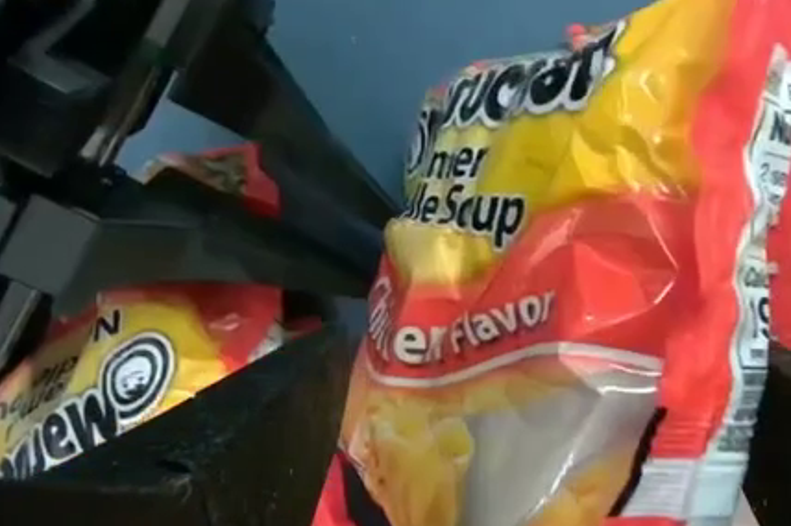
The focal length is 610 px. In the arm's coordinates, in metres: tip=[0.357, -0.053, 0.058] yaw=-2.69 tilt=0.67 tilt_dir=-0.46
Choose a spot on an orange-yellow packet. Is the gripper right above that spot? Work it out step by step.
Orange-yellow packet: pixel (529, 329)
Spot straight below the gripper: (540, 356)
Gap right in the picture ≈ 0.002 m
Gap up in the picture ≈ 0.004 m
Picture right, in the arm's axes = (cos(yaw), sin(yaw)) = (cos(-2.69), sin(-2.69)) = (-0.900, -0.436)
Picture up, in the arm's axes = (-sin(yaw), cos(yaw)) = (0.436, -0.900)
Move = gap right × picture right + gap up × picture up = 0.002 × (-0.900, -0.436) + 0.004 × (0.436, -0.900) = (0.000, -0.004) m
Goal = tip + move = (0.357, -0.053) + (0.000, -0.004) = (0.357, -0.057) m
Distance to move = √(0.000² + (-0.004)²) = 0.004 m
Lined up (within 0.02 m)? 0.004 < 0.02, so yes
